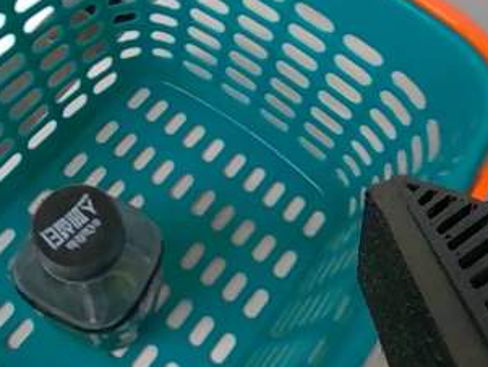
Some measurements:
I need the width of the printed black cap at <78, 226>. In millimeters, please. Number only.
39

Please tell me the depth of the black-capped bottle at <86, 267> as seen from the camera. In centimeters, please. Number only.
26.6

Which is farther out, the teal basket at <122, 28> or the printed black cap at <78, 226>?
teal basket

